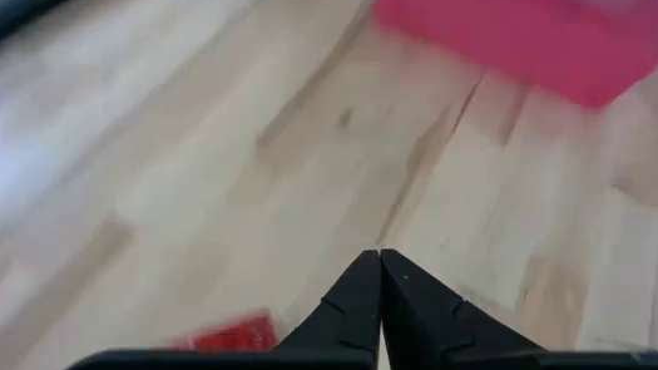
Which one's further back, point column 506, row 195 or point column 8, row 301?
Point column 506, row 195.
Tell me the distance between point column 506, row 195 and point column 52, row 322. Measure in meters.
About 0.315 meters.
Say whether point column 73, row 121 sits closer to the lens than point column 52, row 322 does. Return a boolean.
False
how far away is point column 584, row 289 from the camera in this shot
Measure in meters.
About 0.272 meters.
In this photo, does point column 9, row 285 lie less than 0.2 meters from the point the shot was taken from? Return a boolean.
False
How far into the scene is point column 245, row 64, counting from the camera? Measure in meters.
About 0.355 meters.
